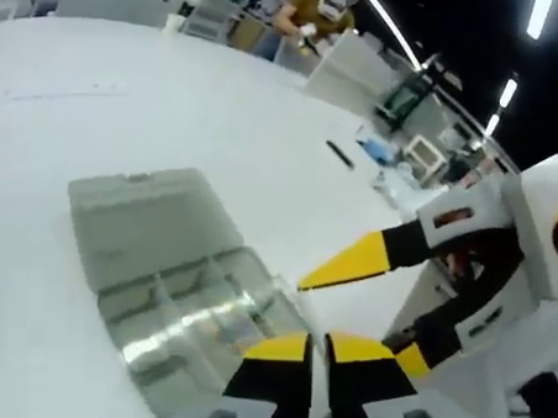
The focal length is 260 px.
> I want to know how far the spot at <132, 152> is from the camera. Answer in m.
0.325
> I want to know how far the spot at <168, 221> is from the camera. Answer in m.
0.275
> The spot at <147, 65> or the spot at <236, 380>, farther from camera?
spot at <147, 65>
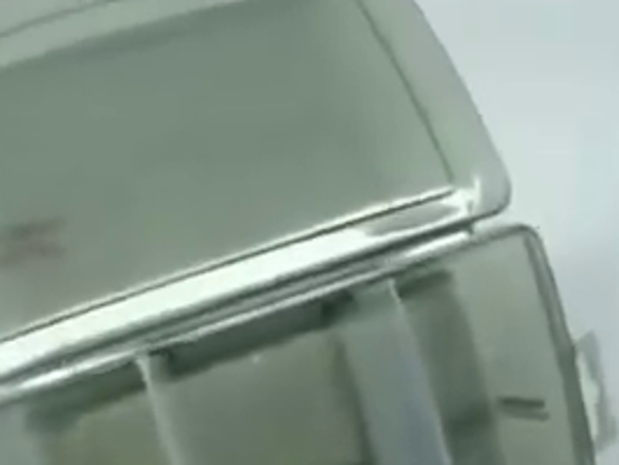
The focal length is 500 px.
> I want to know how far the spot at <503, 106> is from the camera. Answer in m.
0.203
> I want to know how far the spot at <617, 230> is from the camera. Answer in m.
0.207
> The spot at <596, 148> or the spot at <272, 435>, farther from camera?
spot at <596, 148>
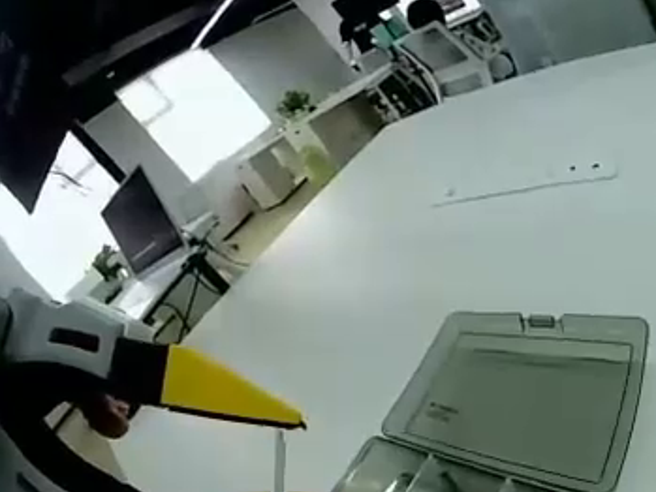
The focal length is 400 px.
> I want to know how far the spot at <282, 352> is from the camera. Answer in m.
0.505
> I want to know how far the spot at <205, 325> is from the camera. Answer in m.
0.780
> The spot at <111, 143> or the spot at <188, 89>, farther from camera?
spot at <188, 89>
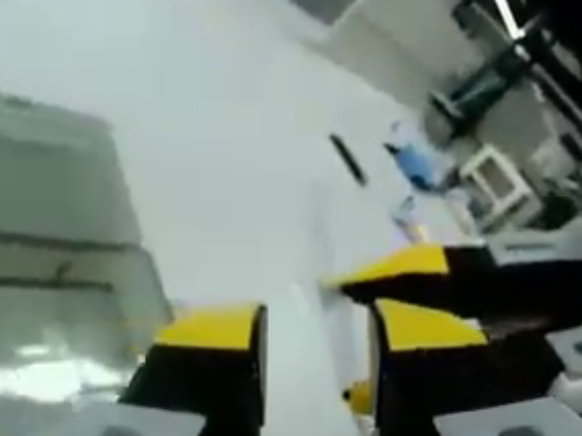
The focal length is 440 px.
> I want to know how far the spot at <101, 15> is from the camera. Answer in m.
0.475
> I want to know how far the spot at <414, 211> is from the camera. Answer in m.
0.793
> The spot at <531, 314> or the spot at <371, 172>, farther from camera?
spot at <371, 172>
